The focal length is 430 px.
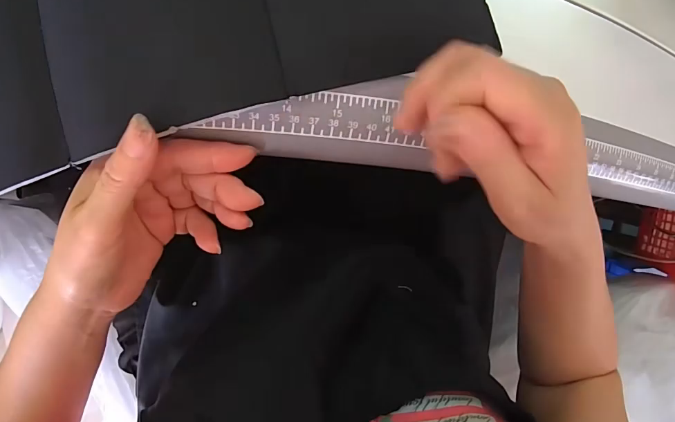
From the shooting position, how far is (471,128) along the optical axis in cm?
14.8

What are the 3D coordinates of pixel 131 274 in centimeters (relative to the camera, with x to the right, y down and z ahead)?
(-11.6, 3.6, 21.9)

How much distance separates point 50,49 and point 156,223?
0.119m

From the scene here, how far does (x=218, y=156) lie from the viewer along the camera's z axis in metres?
0.209

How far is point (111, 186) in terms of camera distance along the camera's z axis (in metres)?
0.170

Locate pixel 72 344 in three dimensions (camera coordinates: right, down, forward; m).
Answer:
(-0.151, 0.078, 0.203)

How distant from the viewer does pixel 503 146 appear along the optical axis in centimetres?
15.4

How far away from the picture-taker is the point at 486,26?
0.681ft

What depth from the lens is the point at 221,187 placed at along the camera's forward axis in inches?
8.54

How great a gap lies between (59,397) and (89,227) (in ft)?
0.454

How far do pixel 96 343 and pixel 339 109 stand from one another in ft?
0.675

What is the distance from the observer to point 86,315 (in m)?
0.201

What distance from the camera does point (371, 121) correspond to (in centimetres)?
21.6

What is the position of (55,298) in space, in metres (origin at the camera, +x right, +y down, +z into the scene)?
(-0.146, 0.046, 0.183)

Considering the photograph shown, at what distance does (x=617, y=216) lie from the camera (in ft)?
3.224
